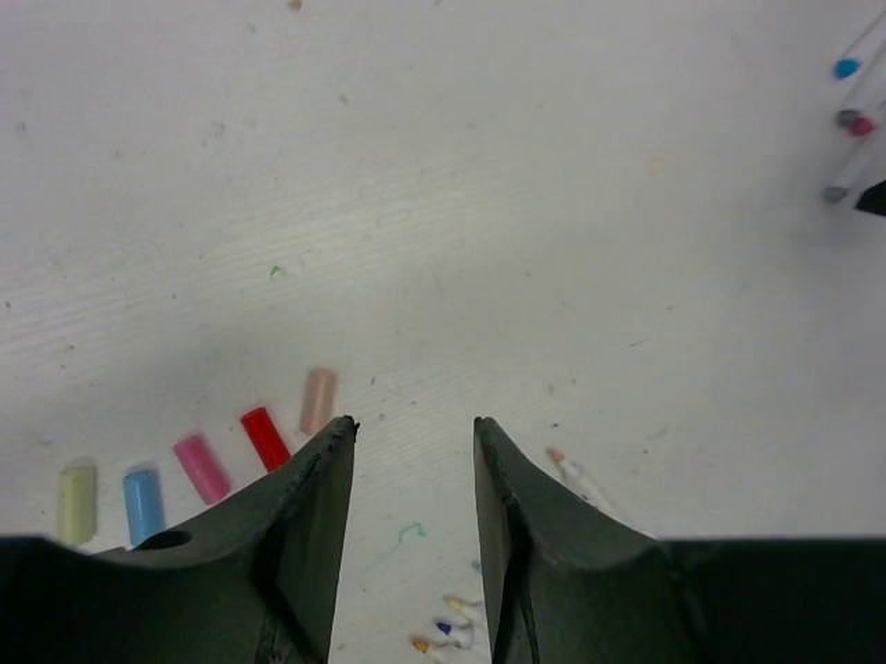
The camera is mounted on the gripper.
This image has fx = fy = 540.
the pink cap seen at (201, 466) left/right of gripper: left
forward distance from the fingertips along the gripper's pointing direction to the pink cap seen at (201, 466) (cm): 3.6
